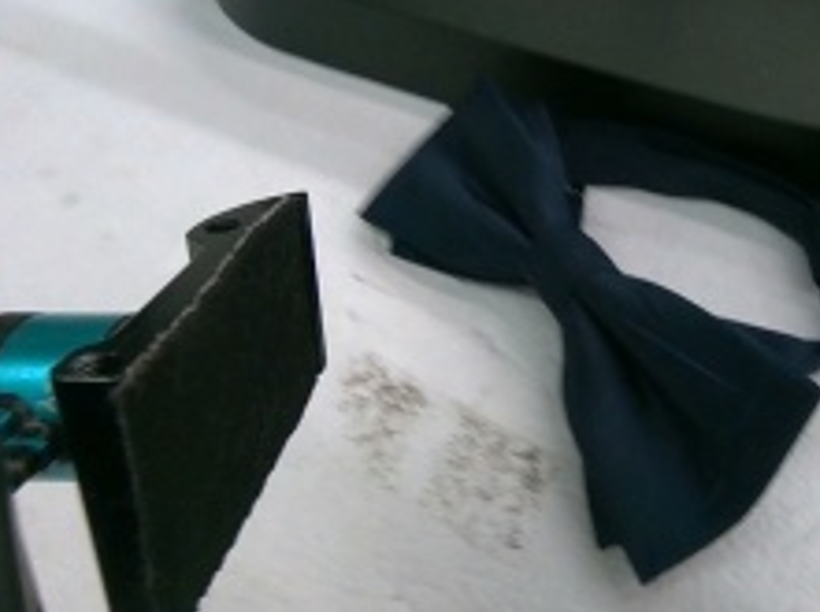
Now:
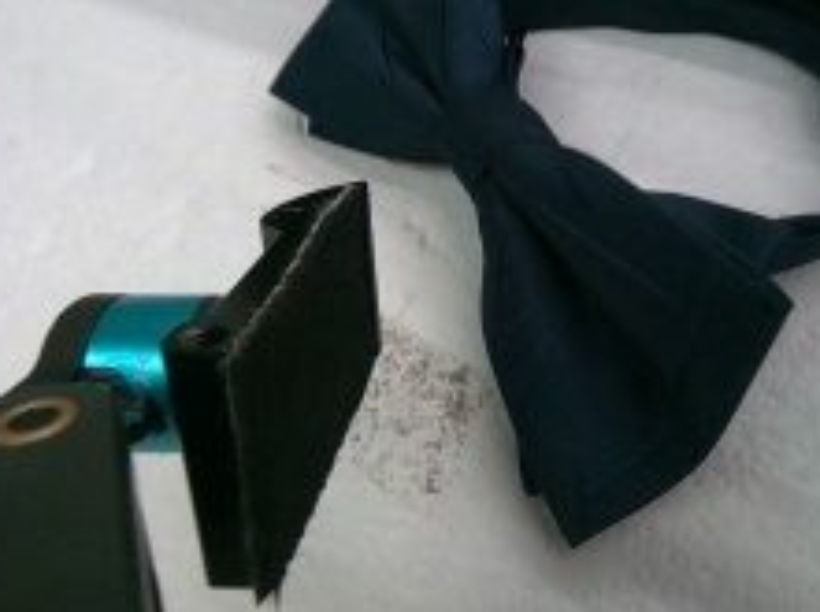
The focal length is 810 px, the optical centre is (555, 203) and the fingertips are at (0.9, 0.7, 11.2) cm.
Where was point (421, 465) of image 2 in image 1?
[504, 525]
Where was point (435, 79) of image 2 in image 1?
[523, 218]
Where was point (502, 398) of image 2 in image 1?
[582, 472]
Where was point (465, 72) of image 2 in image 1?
[549, 214]
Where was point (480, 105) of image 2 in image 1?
[562, 241]
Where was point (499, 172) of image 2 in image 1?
[584, 295]
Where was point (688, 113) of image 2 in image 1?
[700, 260]
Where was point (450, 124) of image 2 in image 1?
[538, 254]
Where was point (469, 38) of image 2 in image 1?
[550, 189]
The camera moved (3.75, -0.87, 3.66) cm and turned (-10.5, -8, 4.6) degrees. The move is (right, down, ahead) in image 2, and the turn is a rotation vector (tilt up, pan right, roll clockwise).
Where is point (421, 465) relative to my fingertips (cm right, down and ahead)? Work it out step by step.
Match in image 1: (504, 525)
Lens distortion: small
With the camera's turn undone = (504, 525) rotated by (10.5, 8, -4.6) degrees = (636, 362)
Disparity in x = 636 − 421 = 215 px
Pixels from centre = 636 − 555 = 81 px
Depth = (focal length × move right − pixels from centre × move ahead) ÷ disparity = (810 × 3.75 − 81 × 3.66) ÷ 215 = (3037.5 − 296.46) ÷ 215 = 2741.04 ÷ 215 = 12.7 cm
Right of the camera = (x − centre x) × depth ÷ focal length = (421 − 555) × 12.7 ÷ 810 = -2.1 cm
Down from the camera = (y − centre y) × depth ÷ focal length = (465 − 203) × 12.7 ÷ 810 = 4.1 cm
Offset = (right, down, depth) − fingertips = (-2.1, 4.1, 12.7) − (0.9, 0.7, 11.2) = (-3.0, 3.4, 1.5) cm
Between the fingers? no
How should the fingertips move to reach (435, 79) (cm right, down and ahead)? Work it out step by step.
Match in image 1: (523, 218)
Lens distortion: small
With the camera's turn undone = (523, 218) rotated by (10.5, 8, -4.6) degrees = (632, 66)
Disparity in x = 632 − 435 = 197 px
Pixels from centre = 632 − 555 = 77 px
Depth = (focal length × move right − pixels from centre × move ahead) ÷ disparity = (810 × 3.75 − 77 × 3.66) ÷ 197 = (3037.5 − 281.82) ÷ 197 = 2755.68 ÷ 197 = 14.0 cm
Right of the camera = (x − centre x) × depth ÷ focal length = (435 − 555) × 14.0 ÷ 810 = -2.1 cm
Down from the camera = (y − centre y) × depth ÷ focal length = (79 − 203) × 14.0 ÷ 810 = -2.1 cm
Offset = (right, down, depth) − fingertips = (-2.1, -2.1, 14.0) − (0.9, 0.7, 11.2) = (-3.0, -2.8, 2.8) cm
Between the fingers? no
